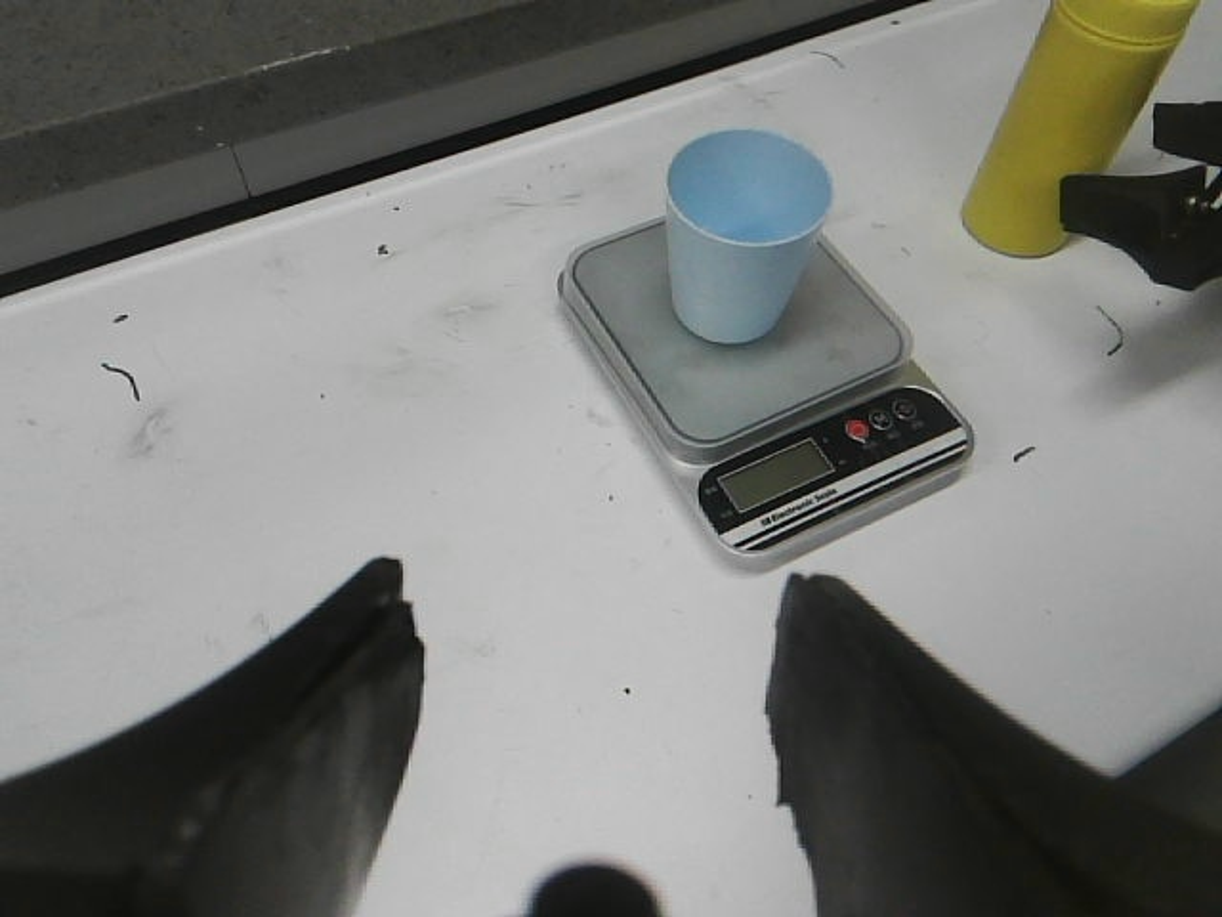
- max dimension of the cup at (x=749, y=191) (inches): 4
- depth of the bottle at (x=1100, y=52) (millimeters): 448
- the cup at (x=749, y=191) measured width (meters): 0.07
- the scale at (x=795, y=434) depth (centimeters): 46
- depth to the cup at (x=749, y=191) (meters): 0.46
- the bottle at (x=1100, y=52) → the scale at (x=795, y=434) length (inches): 9
